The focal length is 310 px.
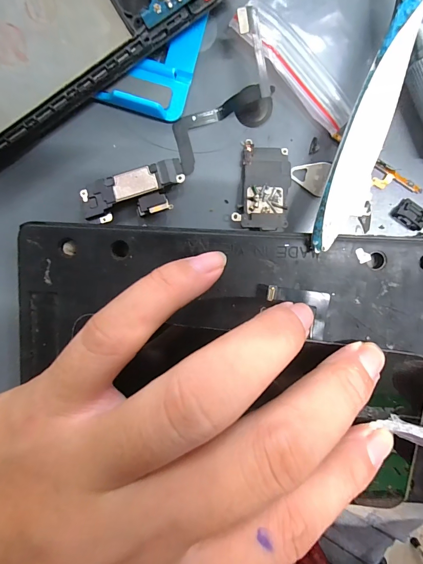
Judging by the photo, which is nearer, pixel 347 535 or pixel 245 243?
pixel 245 243

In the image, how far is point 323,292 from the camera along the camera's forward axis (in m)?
0.122

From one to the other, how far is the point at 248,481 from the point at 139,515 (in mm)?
29

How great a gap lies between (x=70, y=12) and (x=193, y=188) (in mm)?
74

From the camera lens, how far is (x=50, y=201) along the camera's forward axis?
0.442 ft

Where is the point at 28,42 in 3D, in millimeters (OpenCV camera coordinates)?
(-66, -87, 113)

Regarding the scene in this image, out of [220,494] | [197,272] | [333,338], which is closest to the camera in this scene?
[220,494]

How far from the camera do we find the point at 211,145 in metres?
0.131

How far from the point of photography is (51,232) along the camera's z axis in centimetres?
11.9

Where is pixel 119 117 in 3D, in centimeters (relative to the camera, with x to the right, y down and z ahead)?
(-3.8, -6.8, 12.8)

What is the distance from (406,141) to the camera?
5.17 inches

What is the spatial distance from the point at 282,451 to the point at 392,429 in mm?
68

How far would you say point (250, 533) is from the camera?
92 mm

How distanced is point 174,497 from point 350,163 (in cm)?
11.8

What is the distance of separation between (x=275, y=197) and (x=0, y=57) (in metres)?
0.115

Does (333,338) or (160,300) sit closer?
(160,300)

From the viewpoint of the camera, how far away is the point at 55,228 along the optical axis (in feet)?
0.387

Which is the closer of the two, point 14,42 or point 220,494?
point 220,494

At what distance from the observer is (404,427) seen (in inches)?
4.78

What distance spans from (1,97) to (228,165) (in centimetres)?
9.0

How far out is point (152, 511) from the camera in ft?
0.256

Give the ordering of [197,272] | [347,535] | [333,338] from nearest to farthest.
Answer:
[197,272], [333,338], [347,535]

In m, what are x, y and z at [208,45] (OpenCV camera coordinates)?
(-0.001, -0.097, 0.127)
